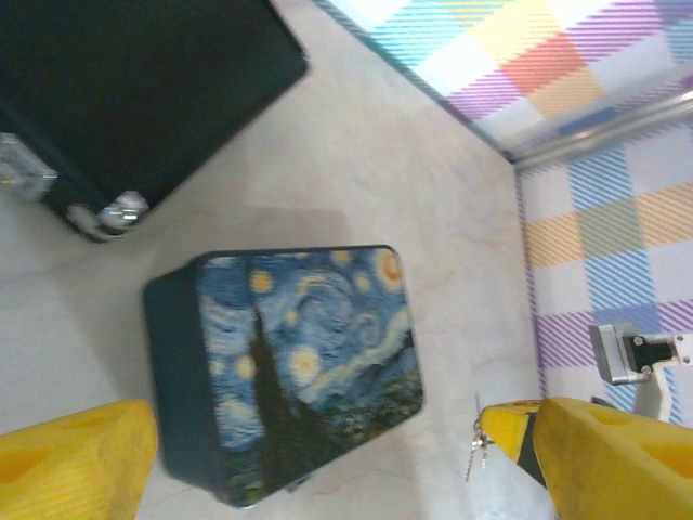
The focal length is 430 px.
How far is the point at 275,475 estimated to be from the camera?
0.719 ft

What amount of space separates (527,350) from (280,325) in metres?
0.541

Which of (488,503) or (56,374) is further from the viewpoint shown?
(488,503)

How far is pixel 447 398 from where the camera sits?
0.476 meters

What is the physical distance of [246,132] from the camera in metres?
0.347

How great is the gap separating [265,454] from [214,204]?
0.178 metres

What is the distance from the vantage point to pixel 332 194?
40.7 centimetres

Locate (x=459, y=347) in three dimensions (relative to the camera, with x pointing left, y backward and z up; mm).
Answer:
(-145, -515, -104)

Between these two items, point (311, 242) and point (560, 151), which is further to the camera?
point (560, 151)

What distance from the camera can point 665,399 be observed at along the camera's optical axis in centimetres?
26.5

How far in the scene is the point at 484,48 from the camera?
1.808 feet

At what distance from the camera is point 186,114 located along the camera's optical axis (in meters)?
0.234

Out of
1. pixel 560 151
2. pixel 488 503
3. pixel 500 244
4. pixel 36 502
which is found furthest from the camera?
pixel 560 151

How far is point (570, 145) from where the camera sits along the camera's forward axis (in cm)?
73.9

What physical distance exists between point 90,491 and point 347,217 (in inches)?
14.09

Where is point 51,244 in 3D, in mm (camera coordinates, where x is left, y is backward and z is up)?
(160, -233, 9)

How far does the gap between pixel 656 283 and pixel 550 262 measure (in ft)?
0.521

